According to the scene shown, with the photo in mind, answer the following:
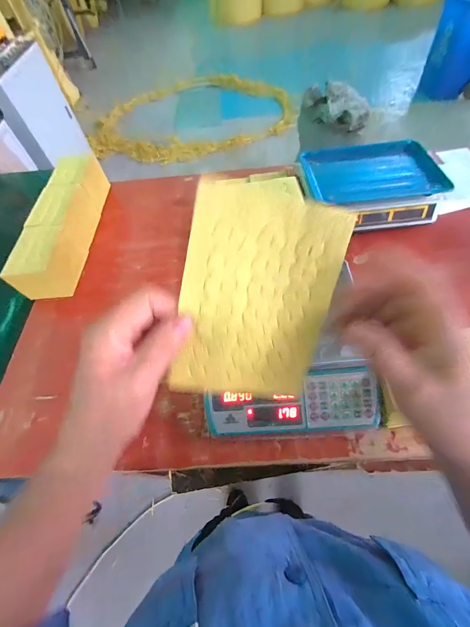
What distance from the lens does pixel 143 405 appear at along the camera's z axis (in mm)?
197

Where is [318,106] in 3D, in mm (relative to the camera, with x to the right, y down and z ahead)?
(475, -1167, 1561)

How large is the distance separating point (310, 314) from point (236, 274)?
0.241 feet

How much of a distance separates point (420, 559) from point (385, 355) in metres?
0.175

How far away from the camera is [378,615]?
191 millimetres

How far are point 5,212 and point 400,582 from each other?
178.9cm

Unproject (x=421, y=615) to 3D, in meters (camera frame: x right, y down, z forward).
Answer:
(0.124, 0.200, 0.182)

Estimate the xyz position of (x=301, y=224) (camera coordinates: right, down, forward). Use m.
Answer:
(0.048, -0.064, 0.198)

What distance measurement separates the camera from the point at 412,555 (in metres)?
0.221

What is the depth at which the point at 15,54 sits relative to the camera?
1.827 m

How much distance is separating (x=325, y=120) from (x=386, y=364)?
1.715 metres

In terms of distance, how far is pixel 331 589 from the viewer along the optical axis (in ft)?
0.669

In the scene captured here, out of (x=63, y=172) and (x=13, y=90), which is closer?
(x=63, y=172)

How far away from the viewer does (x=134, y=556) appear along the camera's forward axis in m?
1.079

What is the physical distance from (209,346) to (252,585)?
176 millimetres

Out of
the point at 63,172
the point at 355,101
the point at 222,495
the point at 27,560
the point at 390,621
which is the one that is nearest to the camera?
the point at 390,621

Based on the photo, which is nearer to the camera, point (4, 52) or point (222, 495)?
point (222, 495)

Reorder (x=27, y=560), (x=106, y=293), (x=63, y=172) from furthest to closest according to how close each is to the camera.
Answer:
1. (x=63, y=172)
2. (x=106, y=293)
3. (x=27, y=560)

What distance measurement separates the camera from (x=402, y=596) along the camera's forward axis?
19.3 cm

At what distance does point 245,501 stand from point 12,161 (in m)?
1.815

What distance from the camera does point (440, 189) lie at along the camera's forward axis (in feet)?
2.197

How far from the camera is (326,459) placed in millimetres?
478

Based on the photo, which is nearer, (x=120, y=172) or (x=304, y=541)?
(x=304, y=541)
